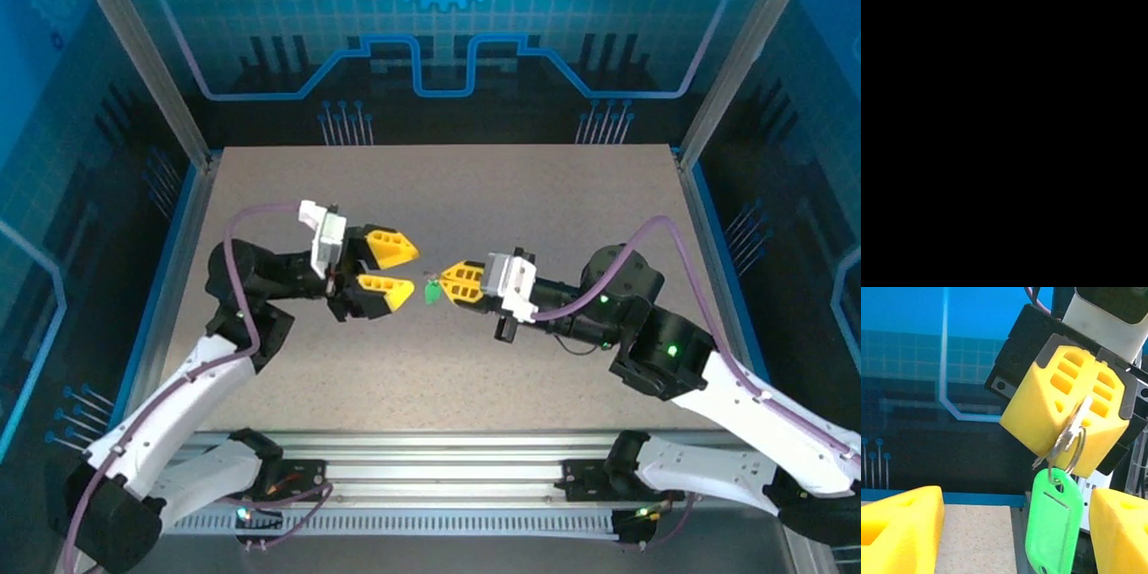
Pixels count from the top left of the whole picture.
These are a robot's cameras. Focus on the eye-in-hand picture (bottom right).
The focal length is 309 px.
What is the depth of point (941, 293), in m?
0.69
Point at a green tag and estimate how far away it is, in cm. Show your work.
Position in the image: (1055, 523)
Opposite edges: (1028, 521), (1080, 528)
Apparent size = √((1080 - 1028)² + (528 - 521)²) = 52 px
Physical size ≈ 1.8 cm
Depth = focal length × physical size / apparent size = 309 × 1.8 / 52 = 10.7 cm
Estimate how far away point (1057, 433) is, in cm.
11.7
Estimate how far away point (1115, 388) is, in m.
0.15
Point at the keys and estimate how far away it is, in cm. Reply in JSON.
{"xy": [1072, 431], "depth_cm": 11.4}
